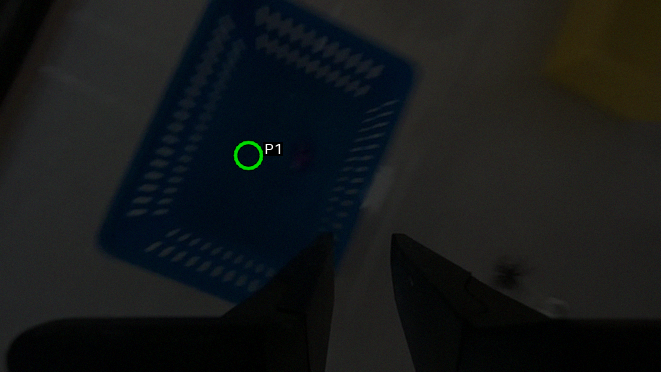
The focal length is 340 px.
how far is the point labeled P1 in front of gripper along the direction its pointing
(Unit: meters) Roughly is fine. 0.12 m
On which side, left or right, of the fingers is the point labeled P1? left
